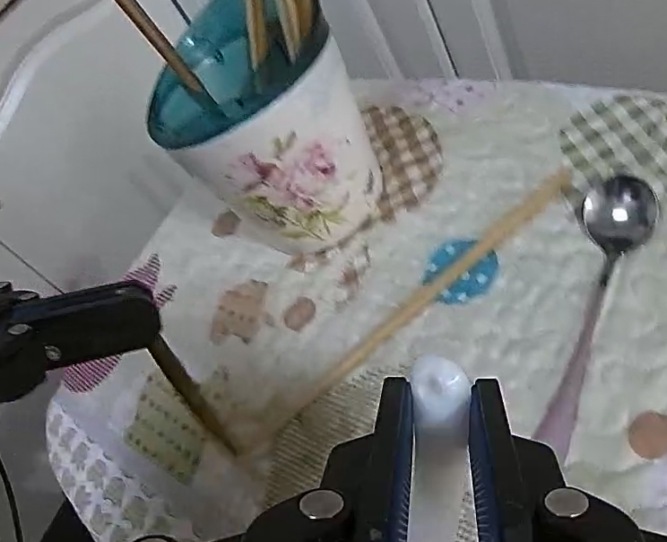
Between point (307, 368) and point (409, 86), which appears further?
point (409, 86)

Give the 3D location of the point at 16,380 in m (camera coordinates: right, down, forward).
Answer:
(-0.093, 0.031, 0.139)

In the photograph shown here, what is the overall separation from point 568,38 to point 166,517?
590 millimetres

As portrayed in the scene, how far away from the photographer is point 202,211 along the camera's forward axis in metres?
0.440

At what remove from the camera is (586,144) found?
296mm

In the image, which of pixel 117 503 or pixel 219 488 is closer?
pixel 219 488

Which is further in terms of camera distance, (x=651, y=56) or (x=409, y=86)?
(x=651, y=56)

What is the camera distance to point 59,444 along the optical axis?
36.8 cm

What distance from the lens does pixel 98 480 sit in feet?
1.075

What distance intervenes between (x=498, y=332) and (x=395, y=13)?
20.30 inches

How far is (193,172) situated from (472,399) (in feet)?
0.753

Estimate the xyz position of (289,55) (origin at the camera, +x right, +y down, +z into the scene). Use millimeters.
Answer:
(-32, -136, 333)

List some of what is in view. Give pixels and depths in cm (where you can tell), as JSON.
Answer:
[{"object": "brown chopstick", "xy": [194, 390]}, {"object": "loose light chopstick", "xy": [420, 301], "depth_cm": 29.2}, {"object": "pink handle", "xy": [575, 371], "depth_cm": 23.0}]

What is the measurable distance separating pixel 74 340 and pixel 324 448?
147mm

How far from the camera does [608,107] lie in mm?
303

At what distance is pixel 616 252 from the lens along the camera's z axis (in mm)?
251

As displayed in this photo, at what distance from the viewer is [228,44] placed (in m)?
0.341

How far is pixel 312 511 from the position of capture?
0.261 ft
